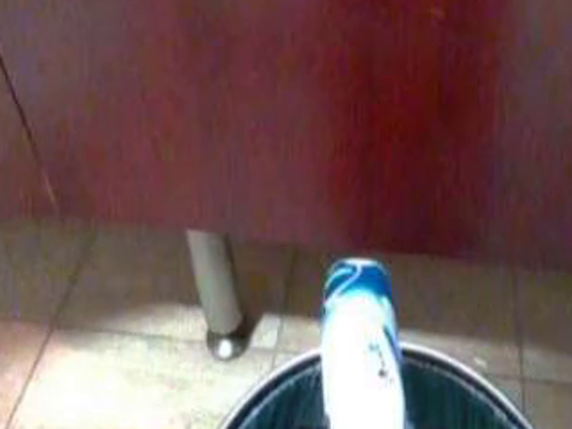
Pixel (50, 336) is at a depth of seventy-eight centimetres.
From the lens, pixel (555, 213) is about forty-seven centimetres away.
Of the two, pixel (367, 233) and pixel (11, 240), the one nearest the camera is pixel (367, 233).
